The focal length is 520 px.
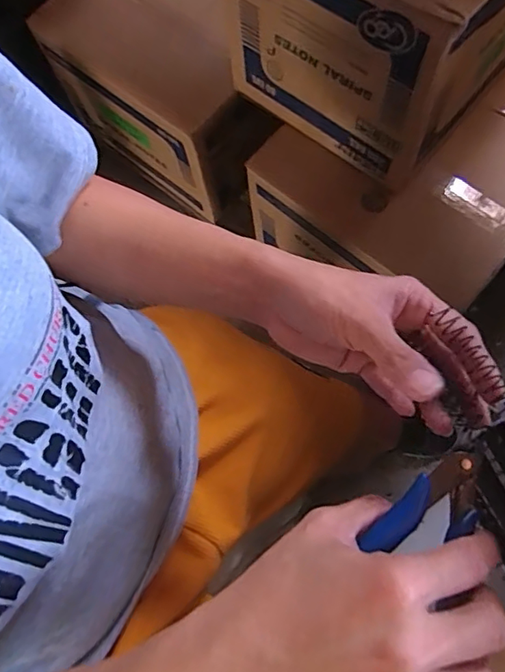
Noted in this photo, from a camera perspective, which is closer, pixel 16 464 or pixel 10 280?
pixel 10 280

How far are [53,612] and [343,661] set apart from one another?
19.5cm

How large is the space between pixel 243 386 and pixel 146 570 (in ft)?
0.56

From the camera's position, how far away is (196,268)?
1.051 ft

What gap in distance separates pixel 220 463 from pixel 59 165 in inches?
10.47

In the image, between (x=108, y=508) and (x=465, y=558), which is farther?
(x=108, y=508)

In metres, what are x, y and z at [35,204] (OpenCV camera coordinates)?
(-0.131, -0.080, 0.319)

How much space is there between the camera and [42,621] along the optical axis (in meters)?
0.31

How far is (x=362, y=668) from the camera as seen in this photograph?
19.7 cm

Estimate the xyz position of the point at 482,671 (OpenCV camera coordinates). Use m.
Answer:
(0.093, 0.136, 0.213)

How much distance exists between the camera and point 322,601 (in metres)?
0.21

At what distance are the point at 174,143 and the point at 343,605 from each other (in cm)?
83.3

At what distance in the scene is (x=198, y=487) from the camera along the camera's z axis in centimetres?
43.4

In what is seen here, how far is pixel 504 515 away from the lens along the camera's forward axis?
25.7cm

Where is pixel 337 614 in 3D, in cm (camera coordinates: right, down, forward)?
(3.3, 10.9, 20.6)

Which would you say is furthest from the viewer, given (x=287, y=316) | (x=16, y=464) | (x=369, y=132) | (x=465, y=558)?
(x=369, y=132)

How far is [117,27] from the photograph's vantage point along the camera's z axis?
0.90 meters

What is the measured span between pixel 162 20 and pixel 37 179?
29.33 inches

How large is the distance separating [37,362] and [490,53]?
2.333ft

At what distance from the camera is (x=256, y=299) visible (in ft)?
1.02

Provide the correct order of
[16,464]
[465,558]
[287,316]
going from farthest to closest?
[287,316], [16,464], [465,558]

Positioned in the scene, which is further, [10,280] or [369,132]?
[369,132]

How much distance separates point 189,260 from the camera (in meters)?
0.32
